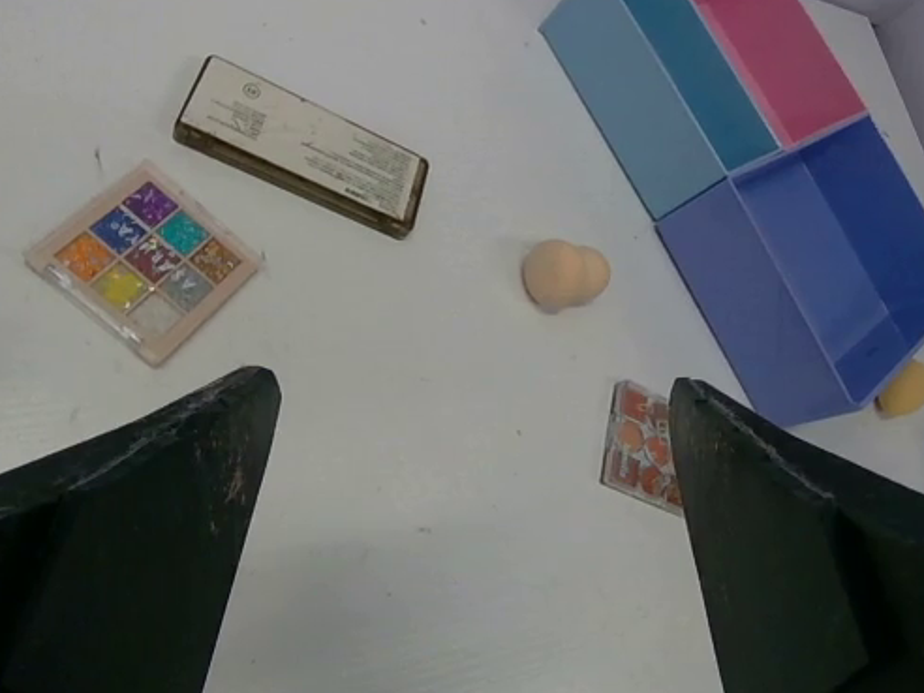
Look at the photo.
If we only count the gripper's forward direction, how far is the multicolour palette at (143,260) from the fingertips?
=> 143 mm
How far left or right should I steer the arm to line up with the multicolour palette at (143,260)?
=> Left 154 mm
